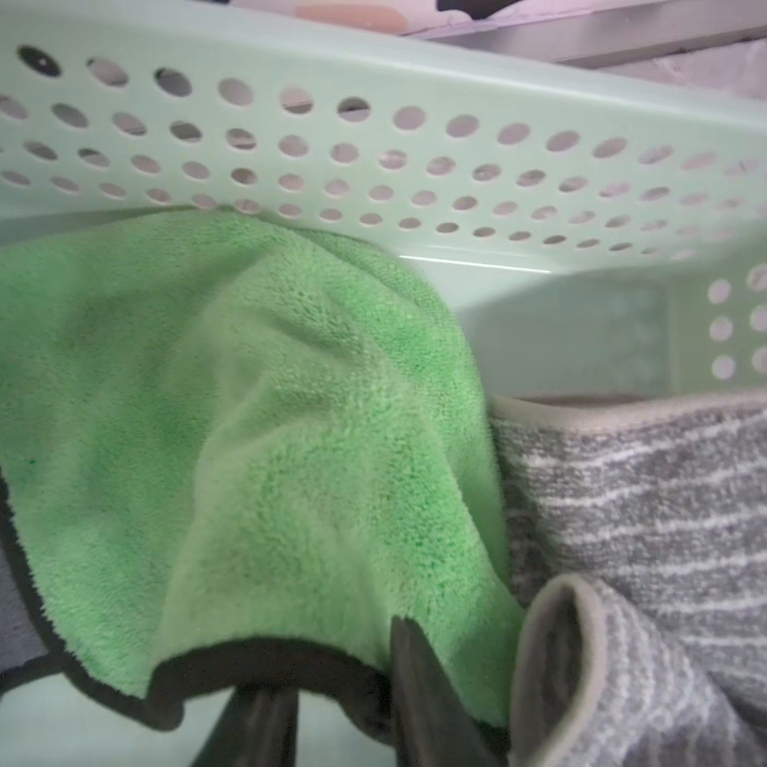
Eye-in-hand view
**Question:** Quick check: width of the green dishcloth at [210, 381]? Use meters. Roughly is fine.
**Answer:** Around 0.16 meters, I'd say.

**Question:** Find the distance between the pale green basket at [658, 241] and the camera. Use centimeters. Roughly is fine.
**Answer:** Its depth is about 16 centimeters.

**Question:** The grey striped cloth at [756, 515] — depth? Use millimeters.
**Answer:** Somewhere near 121 millimeters.

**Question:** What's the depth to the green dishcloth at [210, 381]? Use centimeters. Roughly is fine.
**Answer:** I'd estimate 13 centimeters.

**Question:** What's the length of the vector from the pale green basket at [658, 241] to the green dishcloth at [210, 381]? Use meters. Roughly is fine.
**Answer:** Straight line: 0.17 meters.

